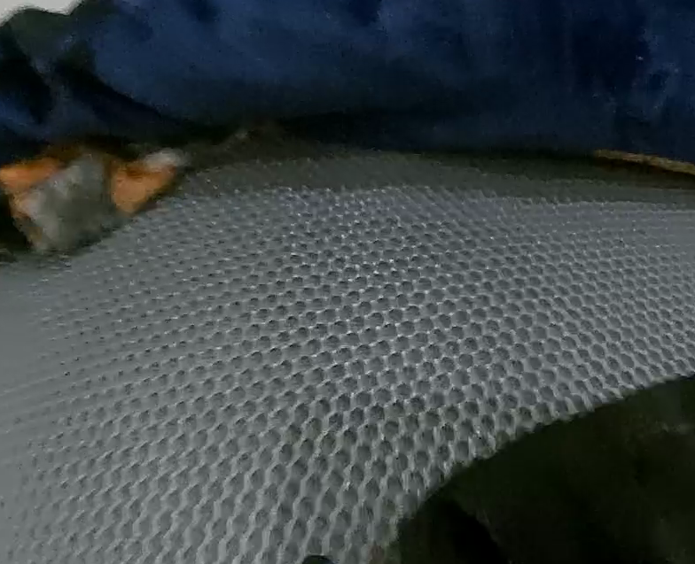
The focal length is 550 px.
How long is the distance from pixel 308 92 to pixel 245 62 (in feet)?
0.081

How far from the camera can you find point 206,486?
131mm

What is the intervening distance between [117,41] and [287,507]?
0.163 meters

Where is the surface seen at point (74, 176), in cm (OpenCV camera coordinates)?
(-10.4, -4.5, 18.6)

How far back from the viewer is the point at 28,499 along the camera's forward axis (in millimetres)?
129

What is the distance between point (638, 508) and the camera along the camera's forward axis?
0.100 meters

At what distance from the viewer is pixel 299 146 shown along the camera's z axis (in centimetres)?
23.0

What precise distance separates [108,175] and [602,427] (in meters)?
0.189

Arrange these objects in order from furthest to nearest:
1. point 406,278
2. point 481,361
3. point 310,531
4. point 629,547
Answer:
point 406,278 → point 481,361 → point 310,531 → point 629,547

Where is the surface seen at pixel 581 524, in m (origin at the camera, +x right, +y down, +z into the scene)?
(0.048, 0.049, 0.097)

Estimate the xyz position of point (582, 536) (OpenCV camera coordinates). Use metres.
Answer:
(0.047, 0.051, 0.095)

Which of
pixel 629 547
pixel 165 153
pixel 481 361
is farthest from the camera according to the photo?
pixel 165 153

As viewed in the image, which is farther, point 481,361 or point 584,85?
point 584,85

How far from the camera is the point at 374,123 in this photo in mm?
201

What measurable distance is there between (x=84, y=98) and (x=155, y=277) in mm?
73

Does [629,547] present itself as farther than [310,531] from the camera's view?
No

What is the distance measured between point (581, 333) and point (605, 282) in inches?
1.11

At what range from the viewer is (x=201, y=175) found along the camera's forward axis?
220 mm

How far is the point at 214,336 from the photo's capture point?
0.164m

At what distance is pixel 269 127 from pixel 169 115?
2.20 inches

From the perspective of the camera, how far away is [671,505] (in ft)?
0.342

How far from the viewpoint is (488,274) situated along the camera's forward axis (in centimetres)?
18.0

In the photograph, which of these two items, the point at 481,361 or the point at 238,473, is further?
the point at 481,361
